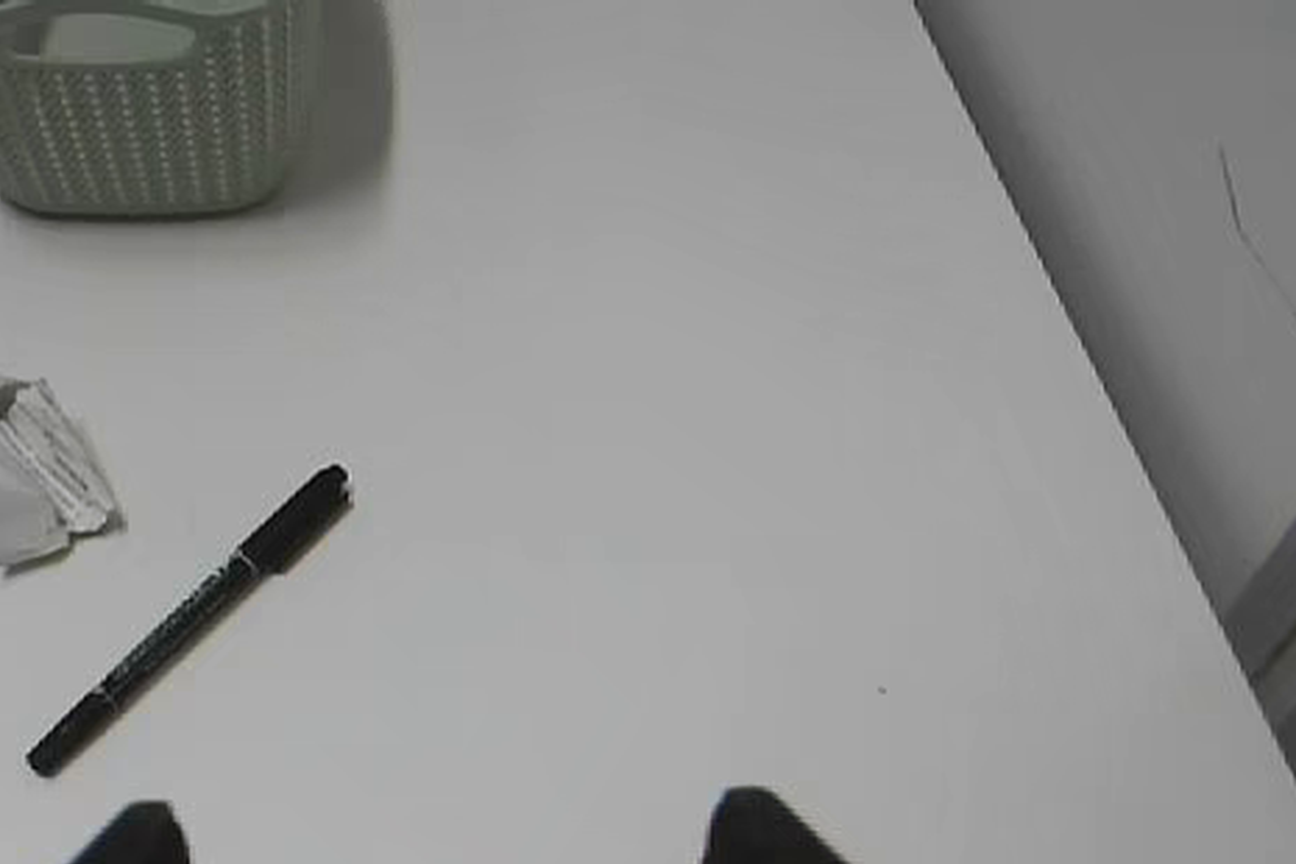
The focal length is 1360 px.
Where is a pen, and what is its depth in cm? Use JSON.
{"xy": [190, 617], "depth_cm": 41.0}
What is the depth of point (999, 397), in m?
0.485
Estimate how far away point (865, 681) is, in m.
0.409
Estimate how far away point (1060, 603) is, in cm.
42.9
